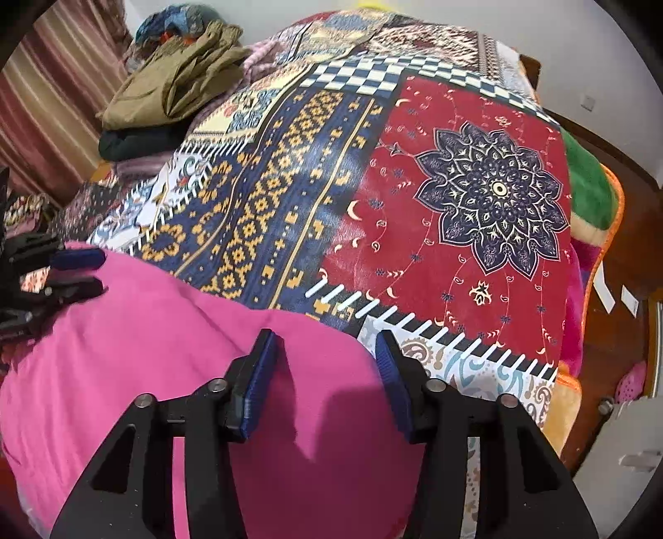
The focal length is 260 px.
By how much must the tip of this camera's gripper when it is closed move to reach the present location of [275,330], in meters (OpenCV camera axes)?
(-0.025, -0.010, -0.009)

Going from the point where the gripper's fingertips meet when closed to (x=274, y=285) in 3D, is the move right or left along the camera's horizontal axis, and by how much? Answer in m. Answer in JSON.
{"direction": "left", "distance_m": 0.030}

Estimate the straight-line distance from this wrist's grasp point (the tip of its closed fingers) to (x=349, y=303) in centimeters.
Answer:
2.6

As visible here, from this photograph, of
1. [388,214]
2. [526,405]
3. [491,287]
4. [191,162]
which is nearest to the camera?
[526,405]

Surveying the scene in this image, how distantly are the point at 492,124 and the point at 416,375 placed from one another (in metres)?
0.201

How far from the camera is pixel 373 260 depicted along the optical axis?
0.460 feet

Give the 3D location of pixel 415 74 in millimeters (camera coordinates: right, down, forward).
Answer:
(86, -188, 175)

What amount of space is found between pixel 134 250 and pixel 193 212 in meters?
0.062

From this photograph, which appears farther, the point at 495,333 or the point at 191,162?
the point at 191,162

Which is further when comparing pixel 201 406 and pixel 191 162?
pixel 191 162

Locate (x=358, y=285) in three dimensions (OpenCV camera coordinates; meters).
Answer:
(0.018, 0.005, 0.137)

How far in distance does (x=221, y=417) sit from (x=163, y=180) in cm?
27.9

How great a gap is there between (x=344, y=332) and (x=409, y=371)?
0.050 metres

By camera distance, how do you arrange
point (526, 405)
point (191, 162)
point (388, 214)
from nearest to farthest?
point (526, 405) < point (388, 214) < point (191, 162)

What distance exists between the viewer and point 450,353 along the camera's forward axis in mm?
115

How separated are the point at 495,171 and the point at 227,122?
0.243m

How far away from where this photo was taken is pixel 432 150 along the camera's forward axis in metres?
0.152

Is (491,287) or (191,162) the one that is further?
(191,162)

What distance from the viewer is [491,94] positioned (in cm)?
15.4

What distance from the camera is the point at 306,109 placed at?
17.6cm

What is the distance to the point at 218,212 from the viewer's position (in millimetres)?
184

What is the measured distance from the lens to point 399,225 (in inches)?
5.67

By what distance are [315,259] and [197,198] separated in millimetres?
137

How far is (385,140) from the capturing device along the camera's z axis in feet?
0.523

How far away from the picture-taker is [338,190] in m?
0.156

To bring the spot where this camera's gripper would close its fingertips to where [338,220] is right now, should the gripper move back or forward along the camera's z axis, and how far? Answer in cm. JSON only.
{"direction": "forward", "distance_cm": 2.1}

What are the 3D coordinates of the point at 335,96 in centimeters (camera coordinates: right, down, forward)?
(0.9, -15.0, 17.7)
